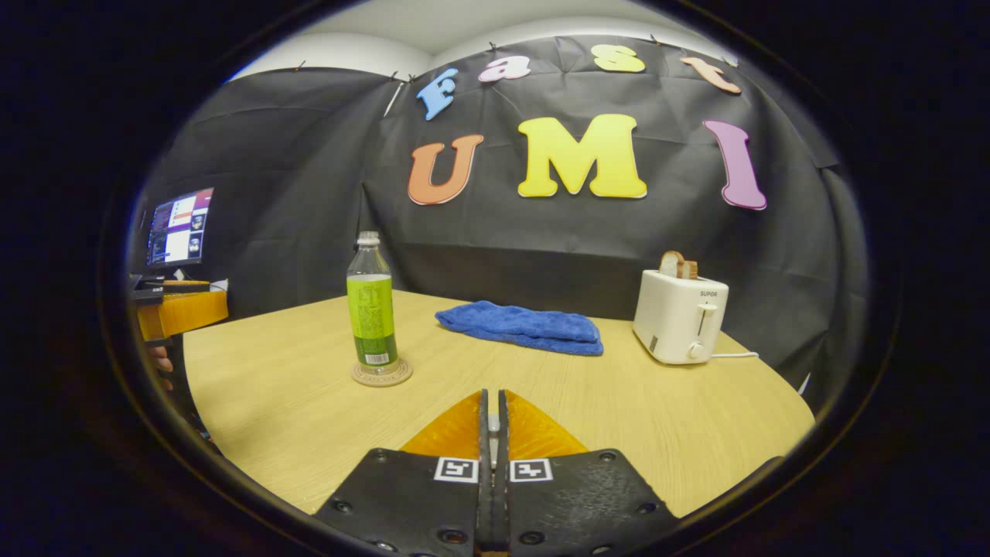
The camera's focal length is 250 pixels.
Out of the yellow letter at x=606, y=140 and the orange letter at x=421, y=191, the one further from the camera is the orange letter.
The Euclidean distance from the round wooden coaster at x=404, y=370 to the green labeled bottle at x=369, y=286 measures 15 cm.
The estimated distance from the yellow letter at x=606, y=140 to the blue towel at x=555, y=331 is 59 cm.
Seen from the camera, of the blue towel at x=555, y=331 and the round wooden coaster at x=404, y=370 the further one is the blue towel.
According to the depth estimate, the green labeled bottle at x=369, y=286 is 28 cm from the camera.
